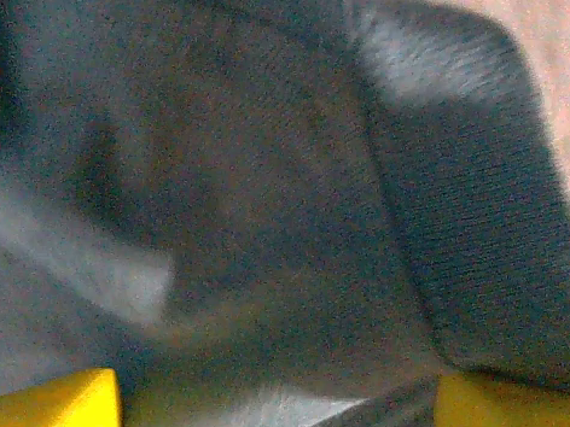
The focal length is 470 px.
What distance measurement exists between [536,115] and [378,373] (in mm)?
54

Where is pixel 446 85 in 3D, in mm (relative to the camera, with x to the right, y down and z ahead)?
(27, -21, 79)

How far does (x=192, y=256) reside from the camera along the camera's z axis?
92 millimetres

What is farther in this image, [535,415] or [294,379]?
[294,379]

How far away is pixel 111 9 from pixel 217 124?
29mm

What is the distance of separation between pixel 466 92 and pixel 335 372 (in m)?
0.056

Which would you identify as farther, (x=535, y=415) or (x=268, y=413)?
(x=268, y=413)

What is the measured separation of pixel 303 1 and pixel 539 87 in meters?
0.041

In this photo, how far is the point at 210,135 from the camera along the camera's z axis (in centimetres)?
8.9

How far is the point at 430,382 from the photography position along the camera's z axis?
9.3cm

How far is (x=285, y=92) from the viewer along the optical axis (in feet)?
0.276

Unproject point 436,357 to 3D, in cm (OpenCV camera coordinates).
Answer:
(2.9, 2.7, 9.0)

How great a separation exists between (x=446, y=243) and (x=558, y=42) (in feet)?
0.118

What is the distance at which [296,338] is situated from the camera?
92 millimetres

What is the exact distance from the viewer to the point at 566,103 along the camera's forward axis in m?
0.076

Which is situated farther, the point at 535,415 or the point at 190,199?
the point at 190,199

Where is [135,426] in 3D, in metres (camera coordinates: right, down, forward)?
(-0.031, 0.044, 0.095)

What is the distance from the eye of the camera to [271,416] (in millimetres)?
93

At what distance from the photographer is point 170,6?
0.271 feet

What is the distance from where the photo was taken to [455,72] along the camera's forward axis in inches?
3.07

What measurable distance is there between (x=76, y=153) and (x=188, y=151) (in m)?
0.023
